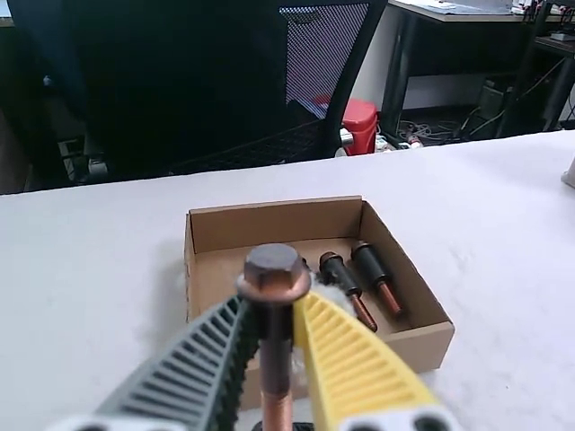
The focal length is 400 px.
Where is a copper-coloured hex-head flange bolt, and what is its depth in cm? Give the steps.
Position in the image: (368, 264)
Opposite edges: (357, 243), (398, 317)
Apparent size = sqrt((398 - 357)**2 + (317 - 243)**2) = 85 px
Actual size ~ 7.1 cm
Depth = focal length * actual size / apparent size = 400 * 7.1 / 85 = 33.4 cm
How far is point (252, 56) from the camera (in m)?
0.588
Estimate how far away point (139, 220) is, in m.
0.397
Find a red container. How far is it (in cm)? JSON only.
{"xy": [360, 116], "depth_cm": 132.3}
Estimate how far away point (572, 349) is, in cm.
28.1
